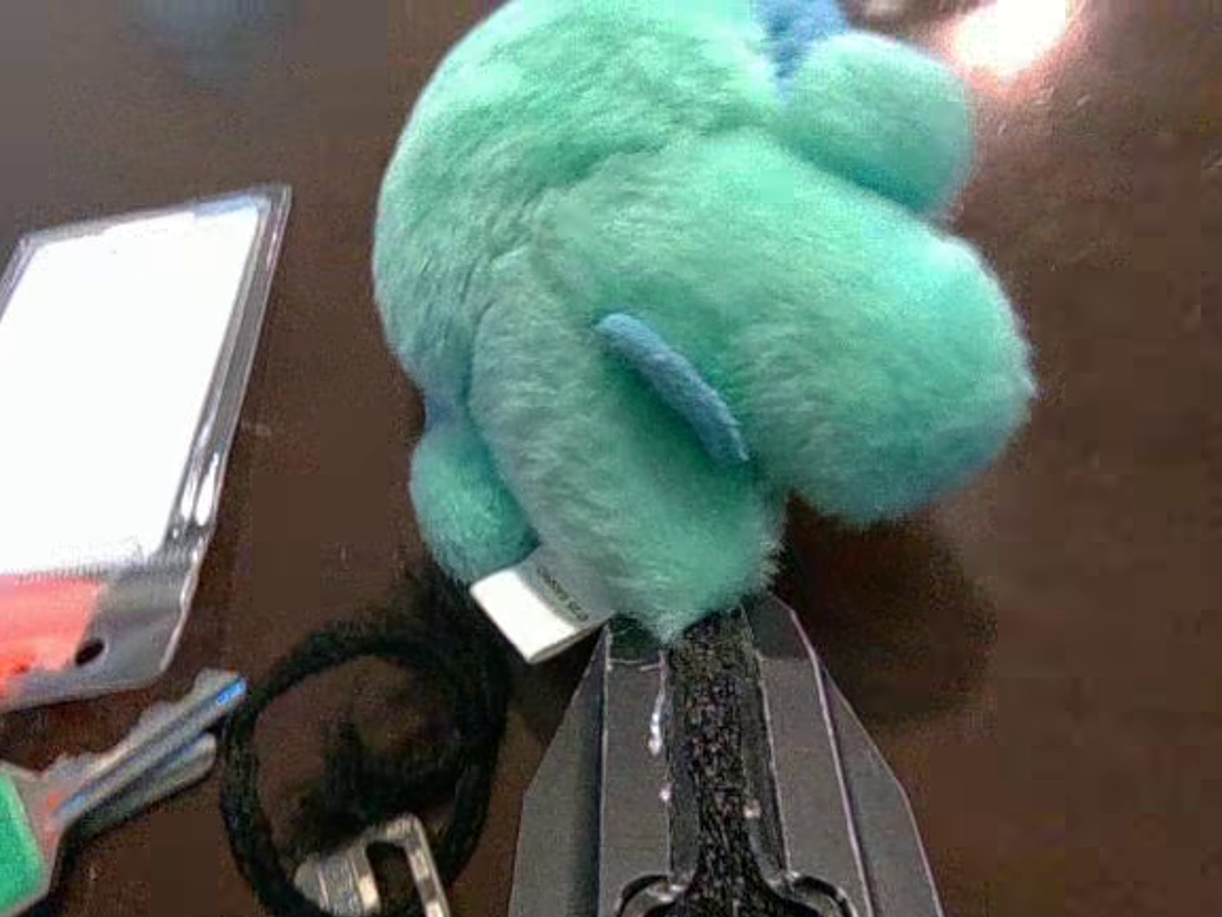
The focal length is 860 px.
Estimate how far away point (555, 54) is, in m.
0.098
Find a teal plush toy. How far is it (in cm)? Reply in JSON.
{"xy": [678, 301], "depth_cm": 8.7}
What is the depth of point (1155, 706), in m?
0.104
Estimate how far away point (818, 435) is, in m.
0.083
